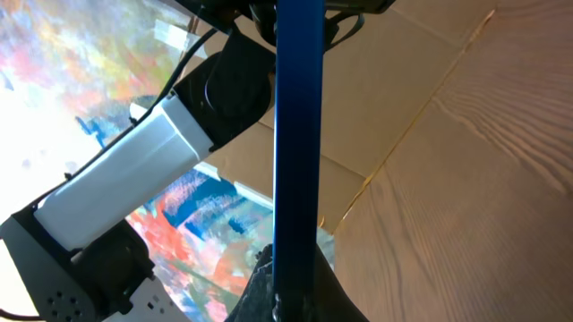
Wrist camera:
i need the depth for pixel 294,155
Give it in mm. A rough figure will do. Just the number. 64
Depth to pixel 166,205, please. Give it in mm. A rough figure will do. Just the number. 990
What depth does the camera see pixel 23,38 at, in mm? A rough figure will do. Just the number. 820
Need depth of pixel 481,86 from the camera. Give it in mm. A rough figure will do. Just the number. 513
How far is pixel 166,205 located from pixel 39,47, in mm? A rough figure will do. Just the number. 584
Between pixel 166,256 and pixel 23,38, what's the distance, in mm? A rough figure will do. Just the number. 809
